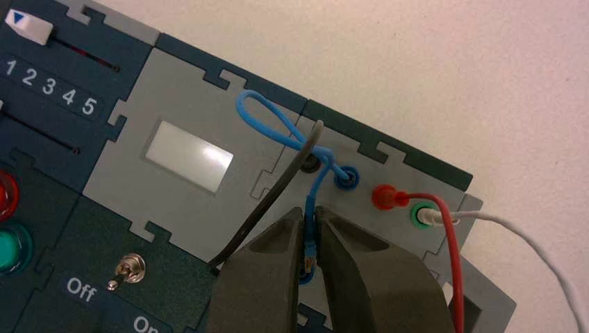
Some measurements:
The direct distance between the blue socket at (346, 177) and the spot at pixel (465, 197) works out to 2.6 in.
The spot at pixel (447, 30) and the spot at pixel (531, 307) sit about 9.5 in from each other.
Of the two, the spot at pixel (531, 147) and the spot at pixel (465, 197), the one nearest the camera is the spot at pixel (465, 197).
